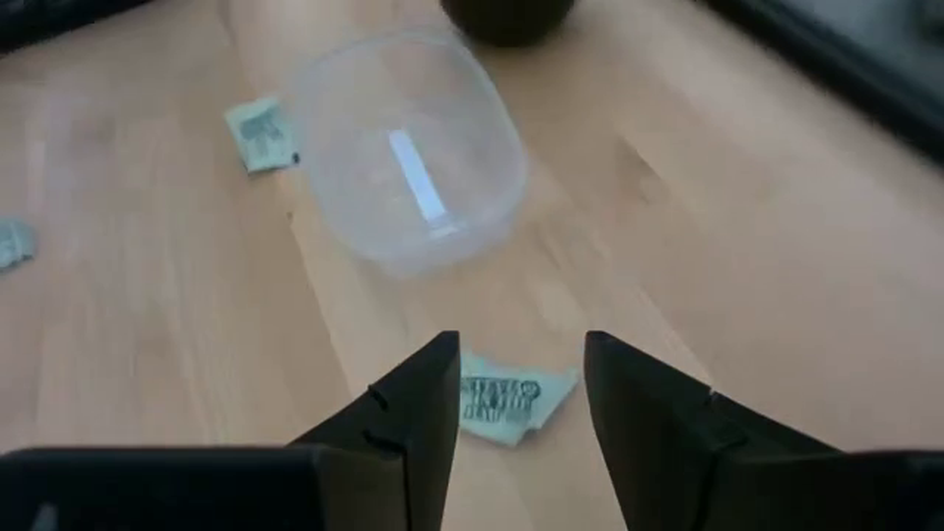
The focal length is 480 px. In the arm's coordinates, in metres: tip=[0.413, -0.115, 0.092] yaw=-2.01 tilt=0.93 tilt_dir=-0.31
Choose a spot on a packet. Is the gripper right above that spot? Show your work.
Packet: pixel (508, 398)
Spot straight below the gripper: (537, 438)
Gap right in the picture ≈ -0.011 m
Gap up in the picture ≈ 0.015 m
Picture right, in the arm's axes = (cos(yaw), sin(yaw)) = (cos(-2.01), sin(-2.01)) = (-0.425, -0.905)
Picture up, in the arm's axes = (-sin(yaw), cos(yaw)) = (0.905, -0.425)
Move = gap right * picture right + gap up * picture up = -0.011 * (-0.425, -0.905) + 0.015 * (0.905, -0.425) = (0.018, 0.004) m
Goal = tip + move = (0.413, -0.115) + (0.018, 0.004) = (0.431, -0.111) m
Distance to move = sqrt(0.018^2 + 0.004^2) = 0.018 m
Lined up (within 0.02 m)? 0.018 < 0.02, so yes
